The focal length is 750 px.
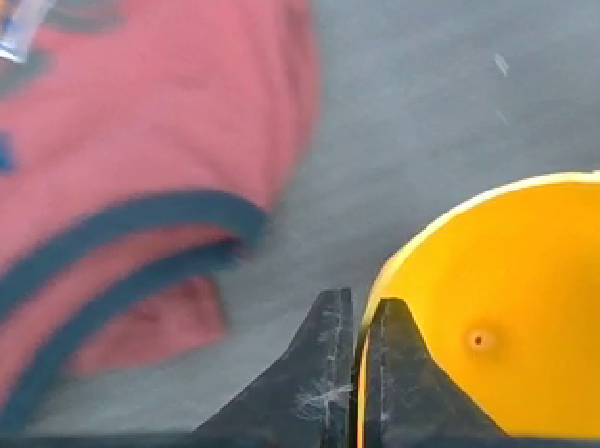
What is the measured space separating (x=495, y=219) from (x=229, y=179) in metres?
0.197

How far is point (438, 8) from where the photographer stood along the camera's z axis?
14.54 inches

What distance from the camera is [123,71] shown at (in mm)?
356

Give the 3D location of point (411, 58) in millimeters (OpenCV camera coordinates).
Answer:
(55, -81, 366)

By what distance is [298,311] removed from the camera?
0.351 metres

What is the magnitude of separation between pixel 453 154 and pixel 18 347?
210 millimetres

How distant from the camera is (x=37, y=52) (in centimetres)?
36.4

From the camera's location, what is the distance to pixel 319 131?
364mm

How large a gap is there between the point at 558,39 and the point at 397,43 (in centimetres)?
8.0

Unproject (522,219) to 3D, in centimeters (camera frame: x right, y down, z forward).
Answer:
(4.3, -0.1, 14.1)

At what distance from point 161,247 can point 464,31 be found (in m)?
0.180

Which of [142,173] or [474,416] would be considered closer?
[474,416]

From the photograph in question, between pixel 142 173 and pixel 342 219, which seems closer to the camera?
pixel 142 173

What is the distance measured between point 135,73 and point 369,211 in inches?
4.95

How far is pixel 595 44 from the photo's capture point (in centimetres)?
36.1

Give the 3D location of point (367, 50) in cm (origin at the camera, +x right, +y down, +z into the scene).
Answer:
(3.4, -8.5, 36.8)

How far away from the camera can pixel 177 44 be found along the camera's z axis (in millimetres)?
354

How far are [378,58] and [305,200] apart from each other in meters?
0.079

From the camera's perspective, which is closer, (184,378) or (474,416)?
(474,416)

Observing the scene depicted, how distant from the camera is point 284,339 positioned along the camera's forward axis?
349 millimetres

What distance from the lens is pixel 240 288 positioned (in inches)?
13.94

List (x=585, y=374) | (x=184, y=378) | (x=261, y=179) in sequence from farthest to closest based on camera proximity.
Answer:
(x=184, y=378) → (x=261, y=179) → (x=585, y=374)

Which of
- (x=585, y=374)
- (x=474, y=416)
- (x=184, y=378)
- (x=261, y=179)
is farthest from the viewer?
(x=184, y=378)
